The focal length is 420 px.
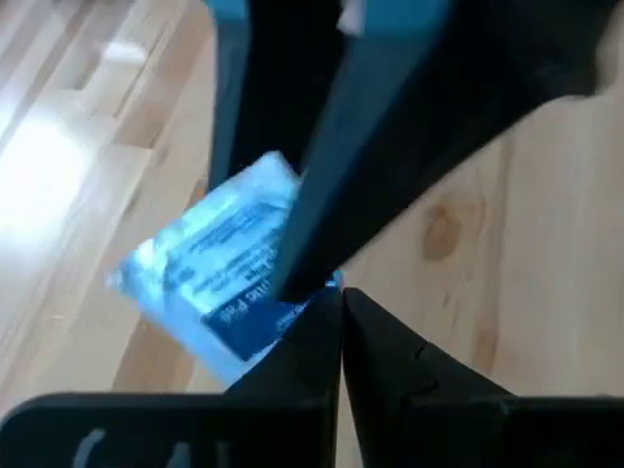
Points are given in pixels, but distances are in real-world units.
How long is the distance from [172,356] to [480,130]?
198 millimetres

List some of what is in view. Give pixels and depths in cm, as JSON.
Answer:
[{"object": "white sachet", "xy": [219, 265], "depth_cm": 10.3}]

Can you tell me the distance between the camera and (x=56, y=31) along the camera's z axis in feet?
1.235

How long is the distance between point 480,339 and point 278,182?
14.3 cm

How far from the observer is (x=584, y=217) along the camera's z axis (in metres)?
0.209

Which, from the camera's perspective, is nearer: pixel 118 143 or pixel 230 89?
pixel 230 89

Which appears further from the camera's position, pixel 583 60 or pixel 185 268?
pixel 185 268

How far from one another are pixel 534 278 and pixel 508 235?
0.025 meters

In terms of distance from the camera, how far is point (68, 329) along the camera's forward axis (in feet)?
0.807

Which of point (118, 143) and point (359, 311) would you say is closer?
point (359, 311)

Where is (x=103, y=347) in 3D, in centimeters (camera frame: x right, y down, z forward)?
(-11.9, 6.5, 23.6)

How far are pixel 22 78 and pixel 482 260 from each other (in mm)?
395

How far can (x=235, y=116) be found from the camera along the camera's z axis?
0.331 ft

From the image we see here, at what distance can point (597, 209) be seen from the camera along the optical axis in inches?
8.23

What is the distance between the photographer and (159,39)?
34.0cm

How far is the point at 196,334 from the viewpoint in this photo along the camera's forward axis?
10.7 cm

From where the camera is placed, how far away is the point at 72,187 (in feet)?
0.961

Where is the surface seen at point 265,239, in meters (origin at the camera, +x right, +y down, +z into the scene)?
(-0.011, 0.001, 0.102)
